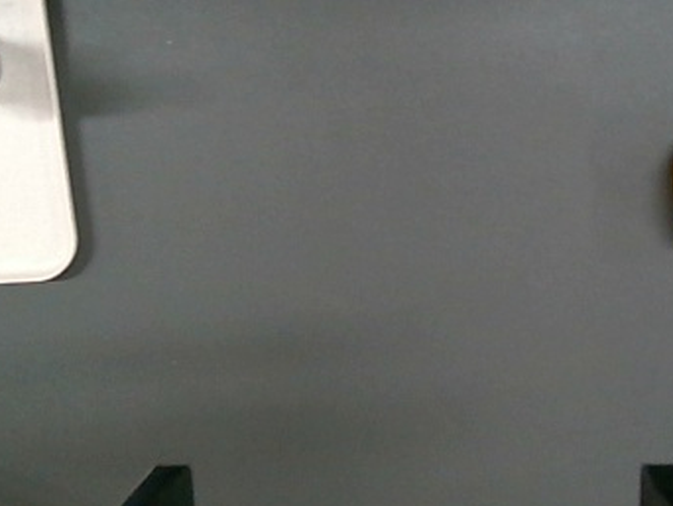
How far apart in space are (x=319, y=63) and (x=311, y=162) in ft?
0.25

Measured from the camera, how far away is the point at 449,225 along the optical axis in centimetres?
59.0

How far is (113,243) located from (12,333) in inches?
4.52

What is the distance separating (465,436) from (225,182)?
281mm

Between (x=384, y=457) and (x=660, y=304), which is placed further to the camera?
(x=384, y=457)

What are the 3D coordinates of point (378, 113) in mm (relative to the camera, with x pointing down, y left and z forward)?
(-108, -33, 582)

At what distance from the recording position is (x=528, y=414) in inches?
23.98

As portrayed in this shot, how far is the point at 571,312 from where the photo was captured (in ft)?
1.93

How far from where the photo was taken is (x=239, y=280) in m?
0.62

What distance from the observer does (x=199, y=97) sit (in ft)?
1.97

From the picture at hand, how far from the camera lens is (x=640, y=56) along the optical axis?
542 millimetres

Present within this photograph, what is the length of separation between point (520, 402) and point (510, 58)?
0.903 ft

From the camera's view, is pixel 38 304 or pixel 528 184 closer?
pixel 528 184

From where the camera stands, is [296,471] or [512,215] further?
[296,471]

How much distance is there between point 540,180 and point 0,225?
427 mm

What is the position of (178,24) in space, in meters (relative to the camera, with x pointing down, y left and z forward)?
(-0.174, 0.118, 0.593)

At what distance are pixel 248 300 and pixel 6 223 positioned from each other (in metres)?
0.20

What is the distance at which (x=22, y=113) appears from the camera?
2.049 feet

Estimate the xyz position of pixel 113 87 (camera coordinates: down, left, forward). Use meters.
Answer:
(-0.128, 0.169, 0.610)

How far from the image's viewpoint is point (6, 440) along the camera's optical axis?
0.68 m

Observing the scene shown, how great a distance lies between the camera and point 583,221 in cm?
57.3
